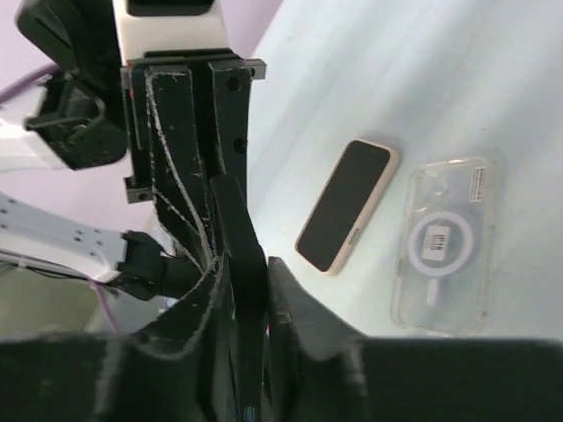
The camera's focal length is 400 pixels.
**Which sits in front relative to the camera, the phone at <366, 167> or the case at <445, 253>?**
The closer one is the case.

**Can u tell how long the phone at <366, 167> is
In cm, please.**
It's 14.7 cm long.

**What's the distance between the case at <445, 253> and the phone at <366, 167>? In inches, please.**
Best guess: 5.2 in.

